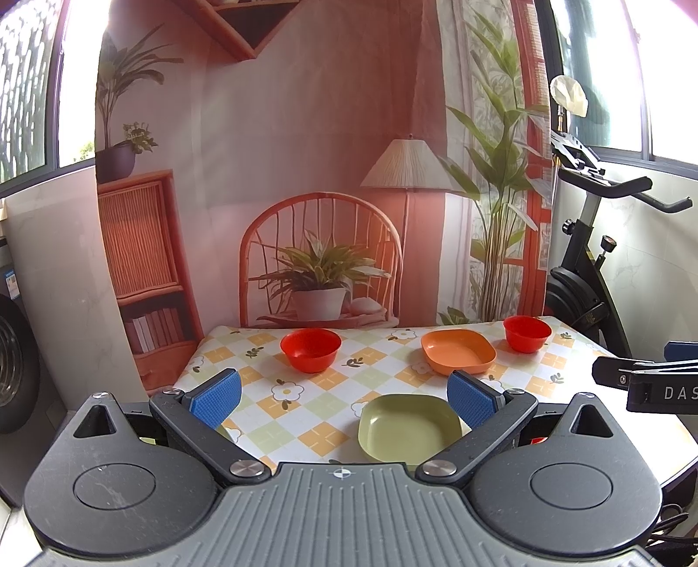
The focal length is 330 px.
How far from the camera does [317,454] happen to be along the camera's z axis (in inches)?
16.80

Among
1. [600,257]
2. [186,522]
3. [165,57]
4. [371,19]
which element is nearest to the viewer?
[186,522]

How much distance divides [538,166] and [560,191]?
54.3 centimetres

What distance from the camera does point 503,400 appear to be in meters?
0.096

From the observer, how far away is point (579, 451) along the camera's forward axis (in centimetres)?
5.4

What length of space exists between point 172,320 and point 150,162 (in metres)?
0.411

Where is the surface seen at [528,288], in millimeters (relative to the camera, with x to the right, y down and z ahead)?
(589, -21, 916)

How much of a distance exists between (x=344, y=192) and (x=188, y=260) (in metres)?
0.411

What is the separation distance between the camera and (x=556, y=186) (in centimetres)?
117.1

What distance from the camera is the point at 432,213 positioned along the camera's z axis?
805 mm

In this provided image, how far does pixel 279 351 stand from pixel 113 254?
0.486 meters

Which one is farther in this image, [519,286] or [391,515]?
[519,286]

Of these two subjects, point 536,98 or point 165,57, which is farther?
point 536,98

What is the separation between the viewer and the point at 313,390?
22.29 inches

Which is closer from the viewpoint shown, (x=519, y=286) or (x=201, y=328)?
(x=201, y=328)

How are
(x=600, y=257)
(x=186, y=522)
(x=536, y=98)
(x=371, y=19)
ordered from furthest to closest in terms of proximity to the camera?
(x=600, y=257)
(x=536, y=98)
(x=371, y=19)
(x=186, y=522)

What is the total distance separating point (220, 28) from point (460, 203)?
75.6cm

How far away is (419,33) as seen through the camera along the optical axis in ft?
2.013

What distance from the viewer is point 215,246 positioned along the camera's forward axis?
73.4 cm

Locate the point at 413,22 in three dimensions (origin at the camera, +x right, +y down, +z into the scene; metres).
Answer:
(0.181, -0.690, 0.599)

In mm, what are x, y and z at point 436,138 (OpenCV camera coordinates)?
(236, -392, 727)

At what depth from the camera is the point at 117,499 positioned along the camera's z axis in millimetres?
41

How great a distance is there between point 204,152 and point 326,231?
34.7 cm
